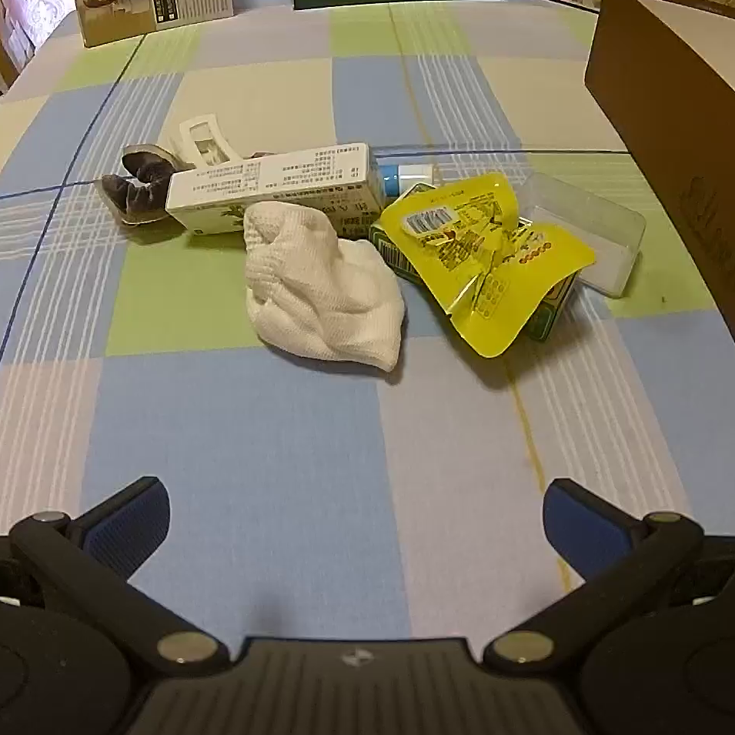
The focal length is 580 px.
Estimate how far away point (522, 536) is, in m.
0.239
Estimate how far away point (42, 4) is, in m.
1.257
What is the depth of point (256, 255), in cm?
28.4
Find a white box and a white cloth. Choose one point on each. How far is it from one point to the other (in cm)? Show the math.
White box: pixel (335, 182), depth ≈ 29.8 cm
White cloth: pixel (323, 296), depth ≈ 26.9 cm
Gap across the image ≈ 6.4 cm
Depth gap = 29.8 − 26.9 = 2.9 cm
Straight-line distance = √(gap across the image² + depth gap²) = √(6.4² + 2.9²) = 7.0 cm
